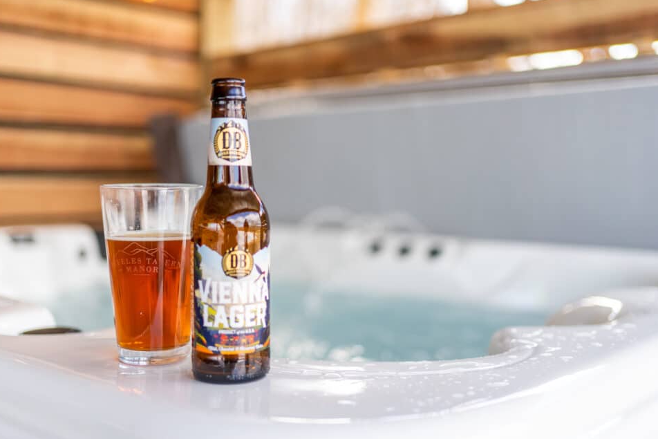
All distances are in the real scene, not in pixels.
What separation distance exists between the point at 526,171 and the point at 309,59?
1.42 m

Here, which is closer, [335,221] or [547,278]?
[547,278]

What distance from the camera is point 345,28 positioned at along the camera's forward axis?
11.2 ft

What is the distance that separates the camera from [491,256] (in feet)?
5.94

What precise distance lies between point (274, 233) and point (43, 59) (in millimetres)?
1659

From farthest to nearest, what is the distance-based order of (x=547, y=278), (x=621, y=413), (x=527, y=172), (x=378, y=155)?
(x=378, y=155) → (x=527, y=172) → (x=547, y=278) → (x=621, y=413)

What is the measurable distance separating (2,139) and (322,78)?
1520 mm

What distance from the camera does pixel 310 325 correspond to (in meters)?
1.77

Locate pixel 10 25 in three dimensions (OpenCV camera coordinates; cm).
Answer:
(-147, -90, 306)

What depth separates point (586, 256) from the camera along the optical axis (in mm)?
1647

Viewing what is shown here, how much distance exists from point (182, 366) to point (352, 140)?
6.03 ft

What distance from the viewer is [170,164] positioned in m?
3.33

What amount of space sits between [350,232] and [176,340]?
4.88 feet

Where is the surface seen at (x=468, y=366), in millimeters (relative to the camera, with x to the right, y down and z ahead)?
(141, 149, 667)

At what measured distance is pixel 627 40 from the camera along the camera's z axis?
205cm

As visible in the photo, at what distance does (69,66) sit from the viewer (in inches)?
129

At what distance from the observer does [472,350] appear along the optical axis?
4.74 ft

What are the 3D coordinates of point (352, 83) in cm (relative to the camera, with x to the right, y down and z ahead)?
(11, -61, 299)

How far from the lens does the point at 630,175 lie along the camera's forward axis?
5.98 feet

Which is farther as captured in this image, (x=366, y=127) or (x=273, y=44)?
(x=273, y=44)

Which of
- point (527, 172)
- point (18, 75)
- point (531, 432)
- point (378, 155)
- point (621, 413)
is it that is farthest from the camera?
point (18, 75)

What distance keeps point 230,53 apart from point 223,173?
322 centimetres

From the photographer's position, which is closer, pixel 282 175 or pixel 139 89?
pixel 282 175
